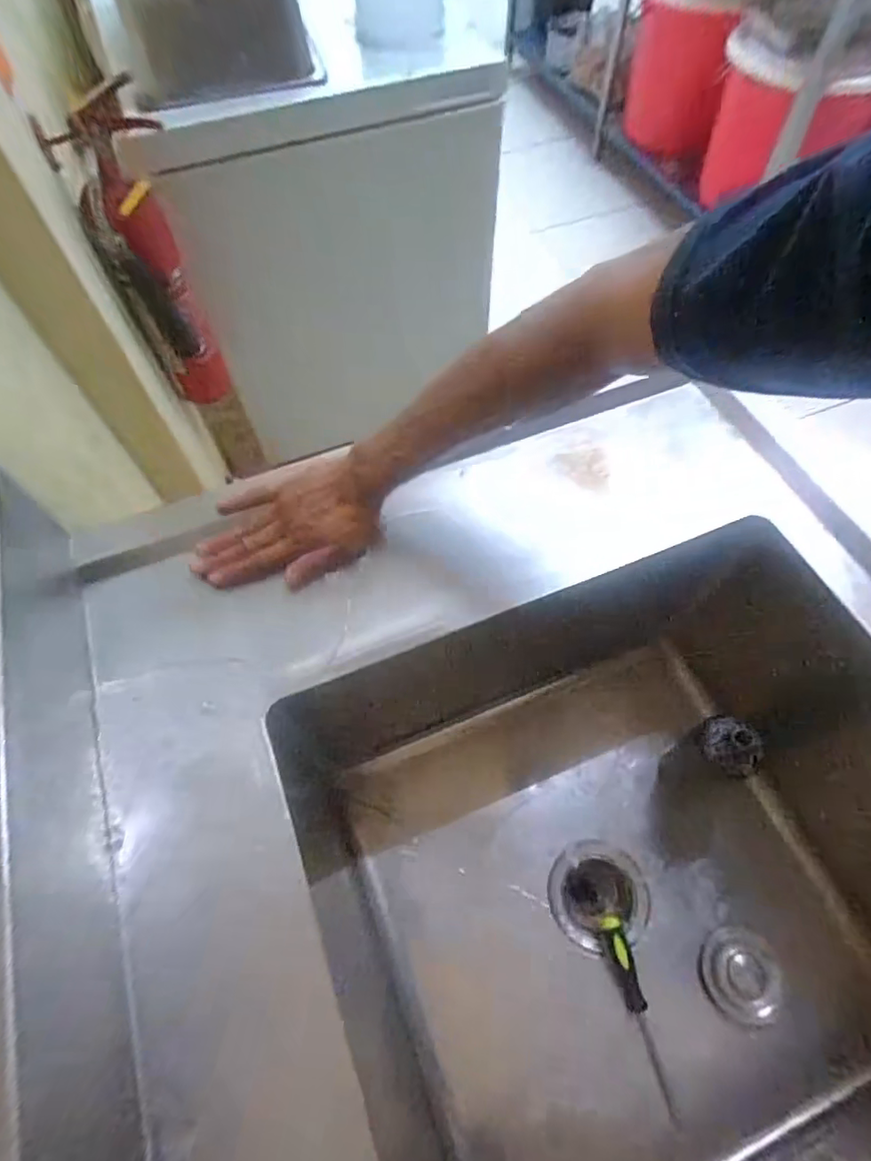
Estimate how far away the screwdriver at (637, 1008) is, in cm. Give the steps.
Opposite edges: (614, 913), (674, 1125)
Physical size across the view ≈ 23.2 cm
Size in pixels = sqrt((674 - 614)^2 + (1125 - 913)^2) = 220 px
Focal length ≈ 560 px
Distance from the camera = focal length * physical size / size in pixels = 560 * 23.2 / 220 = 59.1 cm
